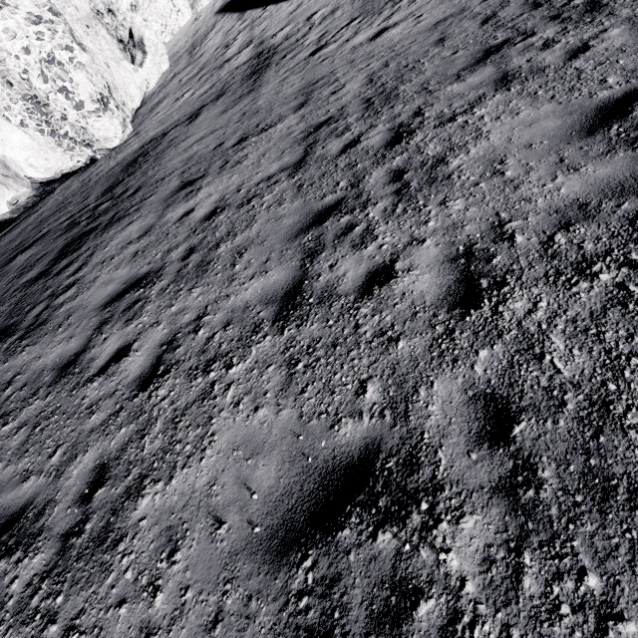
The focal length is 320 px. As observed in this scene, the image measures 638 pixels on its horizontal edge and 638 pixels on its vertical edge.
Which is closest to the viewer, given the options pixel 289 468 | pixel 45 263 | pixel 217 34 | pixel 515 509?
pixel 515 509

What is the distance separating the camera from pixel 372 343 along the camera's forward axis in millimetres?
3307

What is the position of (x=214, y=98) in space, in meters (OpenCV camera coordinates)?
(-5.00, -10.59, 15.30)

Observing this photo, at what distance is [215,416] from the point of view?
3480mm

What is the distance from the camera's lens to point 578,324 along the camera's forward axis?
265cm

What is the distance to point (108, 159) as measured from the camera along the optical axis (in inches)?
695

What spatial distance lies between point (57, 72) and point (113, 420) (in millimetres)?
20368

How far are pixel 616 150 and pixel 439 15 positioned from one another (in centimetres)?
993

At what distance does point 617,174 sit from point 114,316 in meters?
7.54

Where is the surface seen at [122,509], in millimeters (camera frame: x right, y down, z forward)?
(-1965, 1905, 3184)

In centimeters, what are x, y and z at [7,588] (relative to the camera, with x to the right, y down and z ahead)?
(-305, 264, 313)

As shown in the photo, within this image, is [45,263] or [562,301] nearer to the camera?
[562,301]

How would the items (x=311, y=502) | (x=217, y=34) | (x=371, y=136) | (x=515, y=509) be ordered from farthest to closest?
1. (x=217, y=34)
2. (x=371, y=136)
3. (x=311, y=502)
4. (x=515, y=509)

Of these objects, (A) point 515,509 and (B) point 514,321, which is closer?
(A) point 515,509

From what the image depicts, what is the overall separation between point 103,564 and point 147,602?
675 mm

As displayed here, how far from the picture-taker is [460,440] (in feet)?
8.01

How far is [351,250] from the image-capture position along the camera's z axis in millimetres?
4402

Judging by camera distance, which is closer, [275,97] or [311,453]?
[311,453]

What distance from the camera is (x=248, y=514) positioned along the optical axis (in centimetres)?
269

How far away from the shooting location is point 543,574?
185 cm

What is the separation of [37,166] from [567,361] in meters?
23.8

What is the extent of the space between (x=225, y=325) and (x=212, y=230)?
9.72ft

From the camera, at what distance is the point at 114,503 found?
10.7 feet
